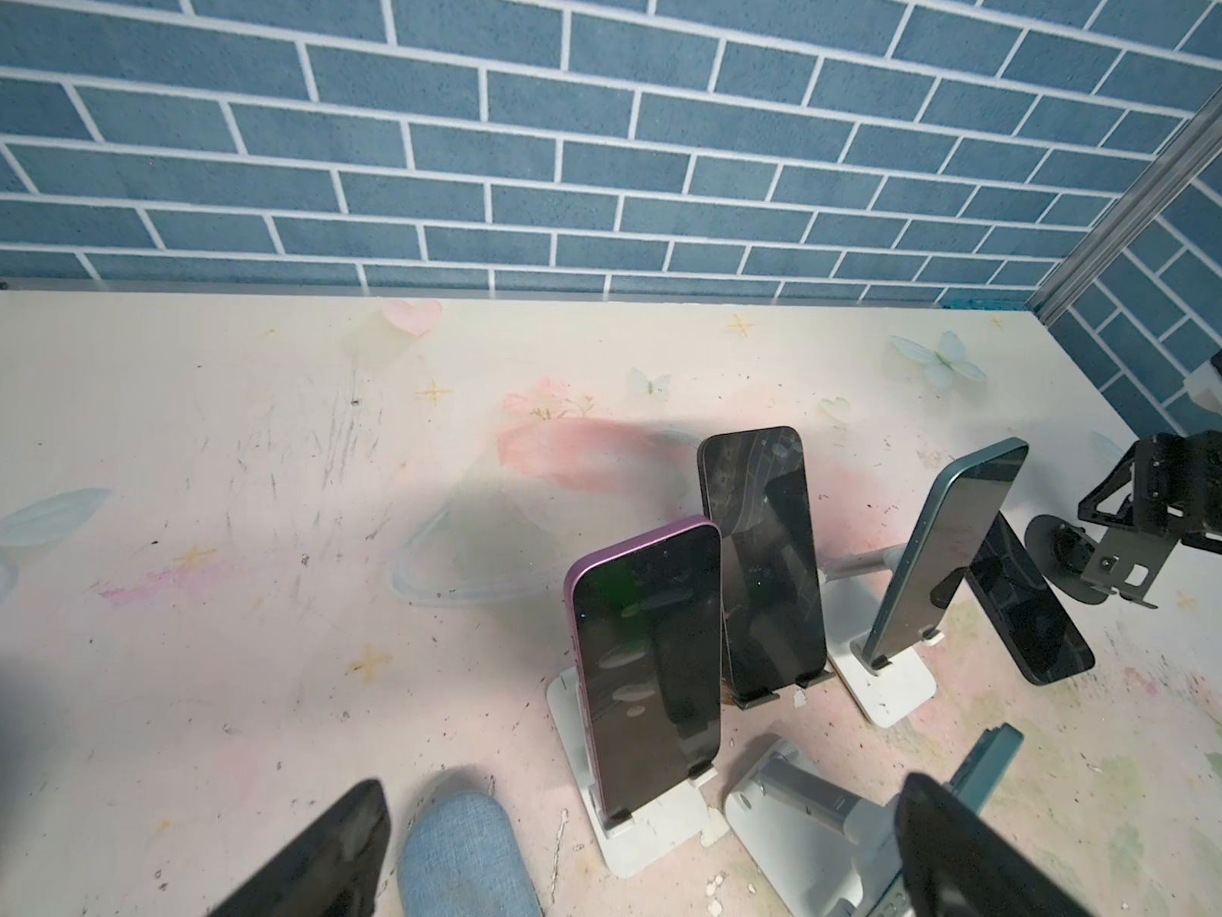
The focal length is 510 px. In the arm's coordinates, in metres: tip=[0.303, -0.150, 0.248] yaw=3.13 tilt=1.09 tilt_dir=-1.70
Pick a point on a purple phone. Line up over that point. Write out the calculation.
Purple phone: pixel (651, 666)
Where the gripper would land: (542, 861)
Error right in the picture ≈ 0.034 m
Error up in the picture ≈ 0.063 m
Picture right, in the arm's axes = (cos(yaw), sin(yaw)) = (cos(3.13), sin(3.13)) = (-1.000, 0.012)
Picture up, in the arm's axes = (-sin(yaw), cos(yaw)) = (-0.012, -1.000)
Move = error right * picture right + error up * picture up = 0.034 * (-1.000, 0.012) + 0.063 * (-0.012, -1.000) = (-0.035, -0.063) m
Goal = tip + move = (0.303, -0.150) + (-0.035, -0.063) = (0.268, -0.213) m
Length of the move = sqrt((-0.035)^2 + (-0.063)^2) = 0.072 m
Lined up to begin with (within 0.02 m)? 0.072 >= 0.02, so no
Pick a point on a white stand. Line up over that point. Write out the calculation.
White stand: pixel (648, 834)
Where the gripper would land: (542, 861)
Error right in the picture ≈ 0.060 m
Error up in the picture ≈ 0.011 m
Picture right, in the arm's axes = (cos(yaw), sin(yaw)) = (cos(3.13), sin(3.13)) = (-1.000, 0.012)
Picture up, in the arm's axes = (-sin(yaw), cos(yaw)) = (-0.012, -1.000)
Move = error right * picture right + error up * picture up = 0.060 * (-1.000, 0.012) + 0.011 * (-0.012, -1.000) = (-0.060, -0.010) m
Goal = tip + move = (0.303, -0.150) + (-0.060, -0.010) = (0.243, -0.160) m
Length of the move = sqrt((-0.060)^2 + (-0.010)^2) = 0.061 m
Lined up to begin with (within 0.02 m)? 0.061 >= 0.02, so no
